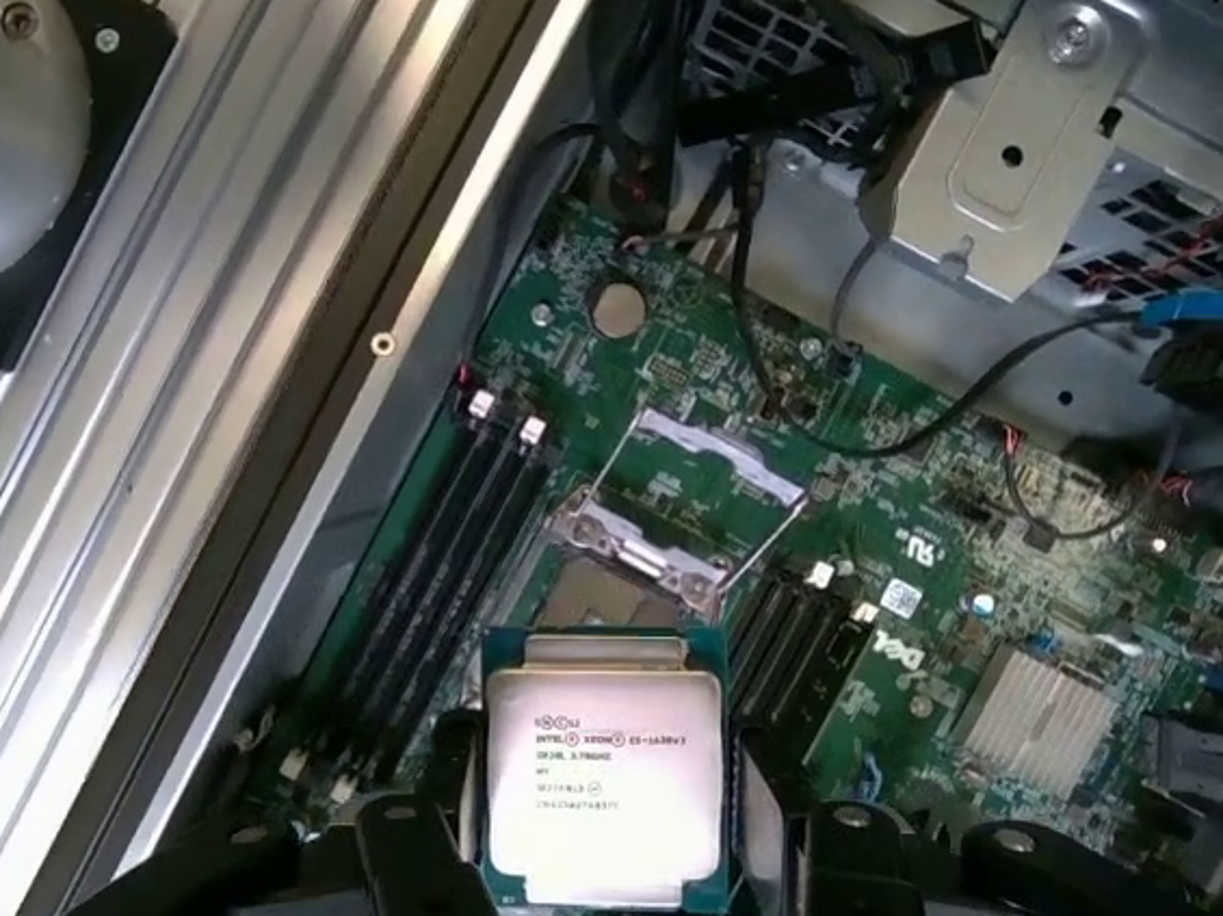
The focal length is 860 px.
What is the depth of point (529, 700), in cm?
14.6
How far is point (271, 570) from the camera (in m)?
0.169
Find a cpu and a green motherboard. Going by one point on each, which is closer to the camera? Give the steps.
Cpu: at (605, 784), depth ≈ 14.3 cm
Green motherboard: at (903, 533), depth ≈ 31.8 cm
Depths: 14.3 < 31.8
Closer to the camera: cpu
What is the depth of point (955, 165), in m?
0.233
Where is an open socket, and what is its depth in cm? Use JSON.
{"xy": [600, 598], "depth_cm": 31.6}
